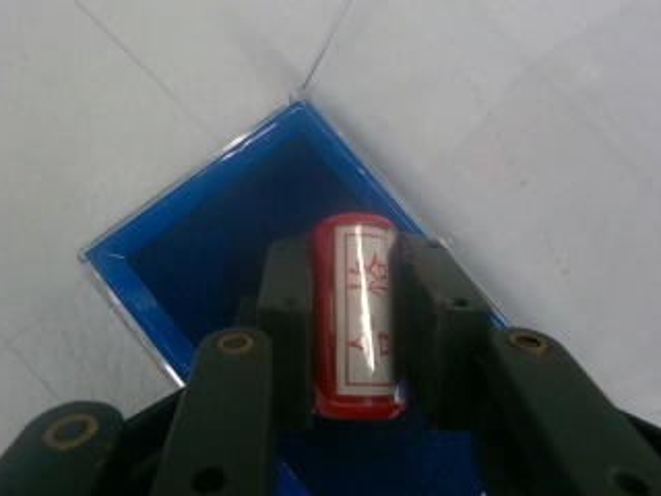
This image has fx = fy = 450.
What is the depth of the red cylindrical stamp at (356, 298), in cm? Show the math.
True size ≈ 4.0 cm
Edge pixels: (354, 213), (359, 418)
Size in pixels = √((359 − 354)² + (418 − 213)²) = 205 px
Distance from the camera = focal length × true size ÷ size in pixels = 450 × 4.0 ÷ 205 = 8.8 cm
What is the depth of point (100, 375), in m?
0.14
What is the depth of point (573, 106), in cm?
17.6
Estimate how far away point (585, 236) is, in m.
0.17
